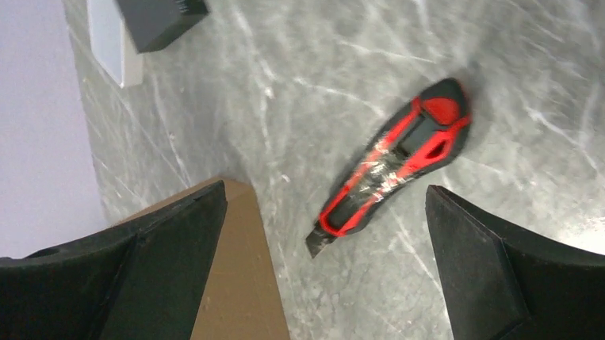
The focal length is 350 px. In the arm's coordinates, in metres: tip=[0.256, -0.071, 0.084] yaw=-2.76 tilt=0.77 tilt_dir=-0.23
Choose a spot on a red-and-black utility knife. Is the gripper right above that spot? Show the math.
Red-and-black utility knife: at (419, 141)
Where the gripper would land: (399, 143)
Error right in the image ~ 0.011 m
Error up in the image ~ 0.004 m
Image right, in the arm's axes = (cos(yaw), sin(yaw)) = (cos(-2.76), sin(-2.76)) = (-0.928, -0.372)
Image up, in the arm's axes = (-sin(yaw), cos(yaw)) = (0.372, -0.928)
Move = error right * image right + error up * image up = 0.011 * (-0.928, -0.372) + 0.004 * (0.372, -0.928) = (-0.009, -0.008) m
New position = tip + move = (0.256, -0.071) + (-0.009, -0.008) = (0.247, -0.079) m
Distance to move = sqrt((-0.009)**2 + (-0.008)**2) = 0.012 m
Lined up (within 0.02 m)? 0.012 < 0.02, so yes
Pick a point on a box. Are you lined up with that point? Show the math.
Box: at (241, 314)
Where the gripper would land: (399, 143)
Error right in the image ~ -0.136 m
Error up in the image ~ -0.210 m
Image right, in the arm's axes = (cos(yaw), sin(yaw)) = (cos(-2.76), sin(-2.76)) = (-0.928, -0.372)
Image up, in the arm's axes = (-sin(yaw), cos(yaw)) = (0.372, -0.928)
Move = error right * image right + error up * image up = -0.136 * (-0.928, -0.372) + (-0.210) * (0.372, -0.928) = (0.048, 0.245) m
New position = tip + move = (0.256, -0.071) + (0.048, 0.245) = (0.304, 0.174) m
Distance to move = sqrt(0.048**2 + 0.245**2) = 0.250 m
Lined up (within 0.02 m)? 0.250 >= 0.02, so no
